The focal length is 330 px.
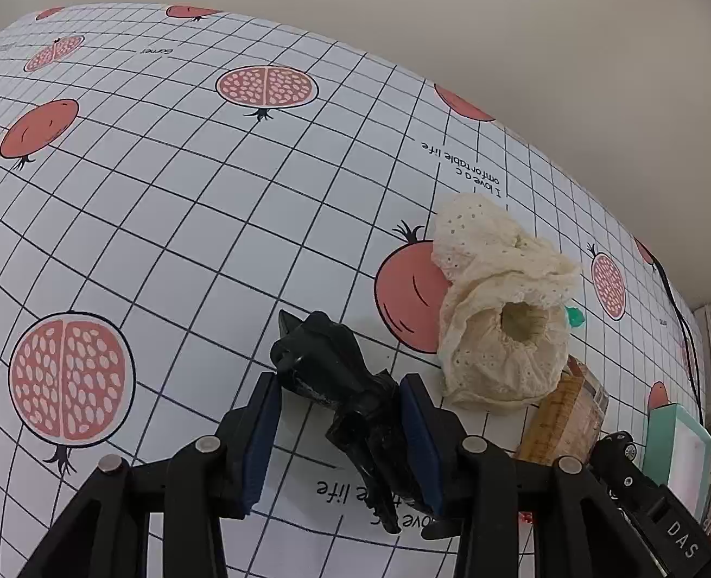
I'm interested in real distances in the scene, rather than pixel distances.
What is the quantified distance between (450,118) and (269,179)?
0.17m

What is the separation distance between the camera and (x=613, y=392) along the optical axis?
18.7 cm

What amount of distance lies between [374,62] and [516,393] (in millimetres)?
280

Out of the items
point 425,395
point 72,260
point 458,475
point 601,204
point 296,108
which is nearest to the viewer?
point 458,475

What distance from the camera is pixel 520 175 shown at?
0.24m

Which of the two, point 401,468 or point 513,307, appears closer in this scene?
point 401,468

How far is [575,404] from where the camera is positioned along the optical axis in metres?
0.15

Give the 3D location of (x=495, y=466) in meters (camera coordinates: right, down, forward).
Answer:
(0.033, 0.041, 0.066)

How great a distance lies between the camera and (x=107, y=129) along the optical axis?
5.97 inches

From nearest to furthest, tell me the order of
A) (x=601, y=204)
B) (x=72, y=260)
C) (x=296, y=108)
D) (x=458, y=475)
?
(x=458, y=475) < (x=72, y=260) < (x=296, y=108) < (x=601, y=204)

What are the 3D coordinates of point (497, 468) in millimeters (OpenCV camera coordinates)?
(34, 41, 65)

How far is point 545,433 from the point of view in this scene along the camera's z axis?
0.489 feet

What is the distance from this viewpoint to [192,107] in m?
0.17

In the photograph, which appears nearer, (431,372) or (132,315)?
(132,315)

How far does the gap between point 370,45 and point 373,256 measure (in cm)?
23.1

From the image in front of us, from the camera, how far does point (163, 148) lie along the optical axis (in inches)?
6.24

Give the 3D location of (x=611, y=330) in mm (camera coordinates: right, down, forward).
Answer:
(206, 31, 208)

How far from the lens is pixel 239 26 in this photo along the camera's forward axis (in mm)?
227

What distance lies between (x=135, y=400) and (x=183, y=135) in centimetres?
14.9

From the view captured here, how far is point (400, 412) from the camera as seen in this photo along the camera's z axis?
107 mm

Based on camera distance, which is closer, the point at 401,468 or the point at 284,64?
the point at 401,468

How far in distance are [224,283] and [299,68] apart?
188 millimetres

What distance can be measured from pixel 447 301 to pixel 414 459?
8.2 cm
